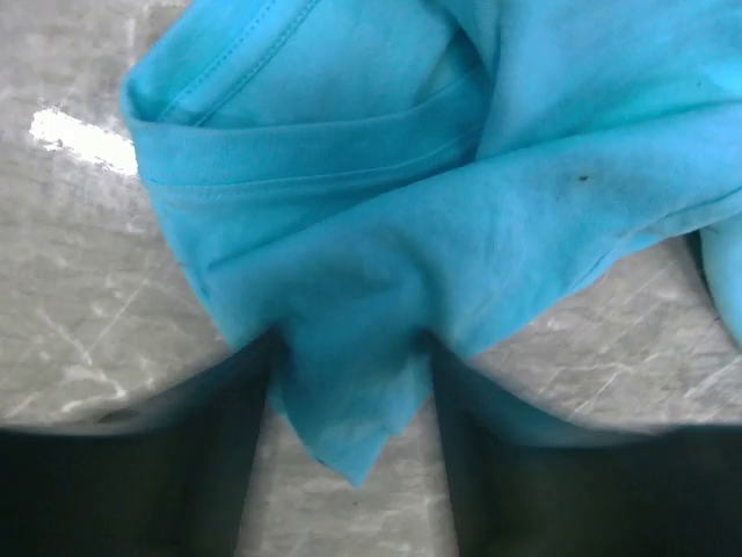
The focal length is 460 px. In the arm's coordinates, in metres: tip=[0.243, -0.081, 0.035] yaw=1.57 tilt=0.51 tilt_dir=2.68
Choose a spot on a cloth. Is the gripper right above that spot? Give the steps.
Cloth: at (369, 173)
Spot straight below the gripper: (351, 335)
Error right in the image ≈ 0.009 m
Error up in the image ≈ 0.049 m
Image right, in the arm's axes = (cos(yaw), sin(yaw)) = (cos(1.57), sin(1.57)) = (0.001, 1.000)
Image up, in the arm's axes = (-sin(yaw), cos(yaw)) = (-1.000, 0.001)
Move = error right × image right + error up × image up = 0.009 × (0.001, 1.000) + 0.049 × (-1.000, 0.001) = (-0.049, 0.009) m
Target = tip + move = (0.243, -0.081) + (-0.049, 0.009) = (0.194, -0.072) m
Length of the move = √((-0.049)² + 0.009²) = 0.050 m
Lined up (within 0.02 m)? 0.050 ≥ 0.02, so no
